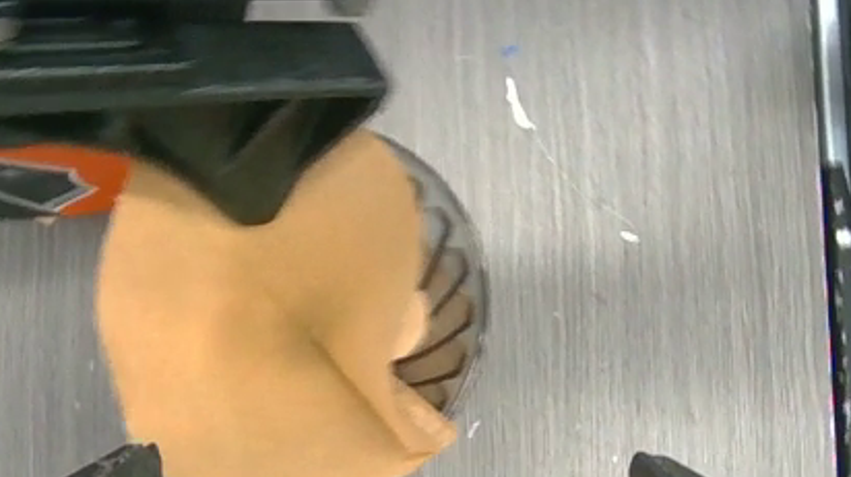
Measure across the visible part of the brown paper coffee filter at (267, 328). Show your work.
Real size: about 8.6 cm
Edge pixels: (107, 355), (421, 304)
Apparent size = sqrt((421 - 107)^2 + (355 - 304)^2) = 318 px
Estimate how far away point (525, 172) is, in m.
0.458
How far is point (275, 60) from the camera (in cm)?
19.6
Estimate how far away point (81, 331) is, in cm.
46.3
